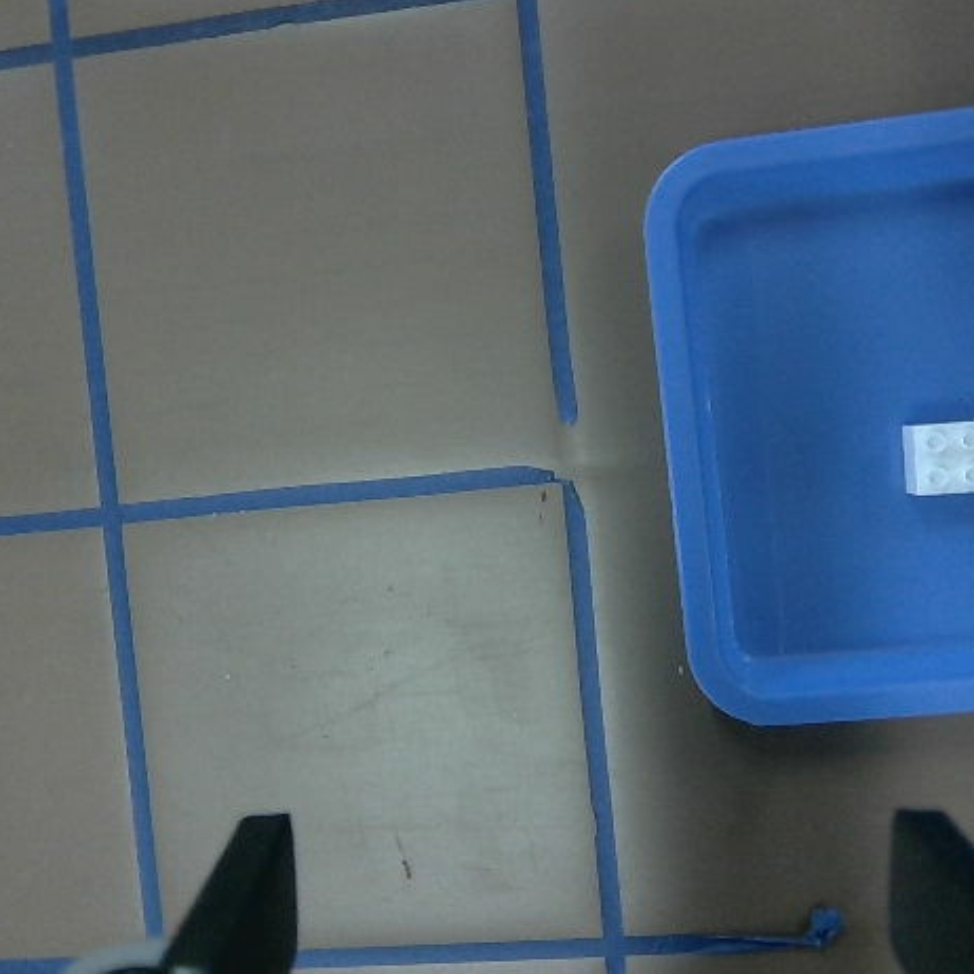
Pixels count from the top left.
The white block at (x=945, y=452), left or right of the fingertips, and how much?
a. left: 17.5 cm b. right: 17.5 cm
b. right: 17.5 cm
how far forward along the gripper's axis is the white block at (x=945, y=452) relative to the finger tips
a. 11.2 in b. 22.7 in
a. 11.2 in
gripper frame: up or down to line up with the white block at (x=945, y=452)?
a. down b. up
b. up
